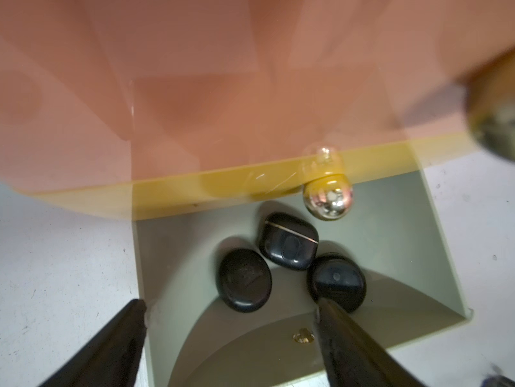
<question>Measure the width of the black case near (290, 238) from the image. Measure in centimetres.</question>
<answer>~5.2 centimetres</answer>
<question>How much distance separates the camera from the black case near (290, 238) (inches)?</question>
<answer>~7.9 inches</answer>
